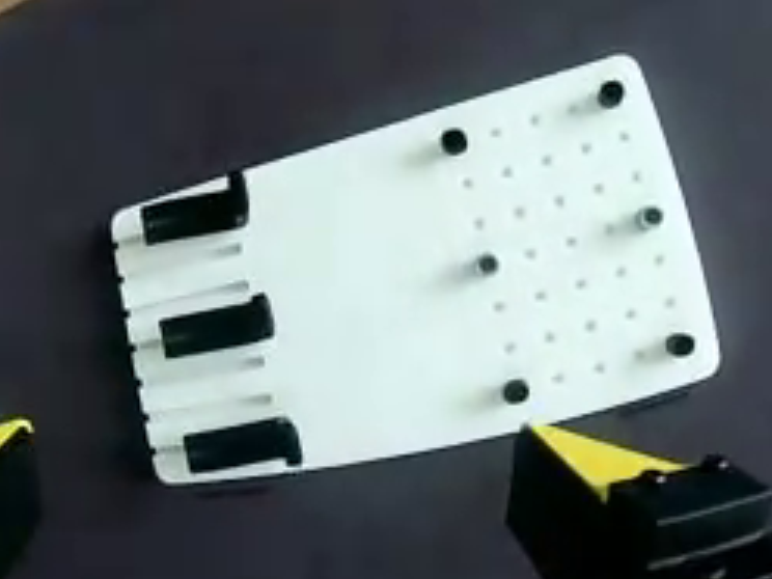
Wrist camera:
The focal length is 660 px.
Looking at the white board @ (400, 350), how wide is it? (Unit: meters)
0.156 m
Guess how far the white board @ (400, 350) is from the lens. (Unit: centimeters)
30.9 cm
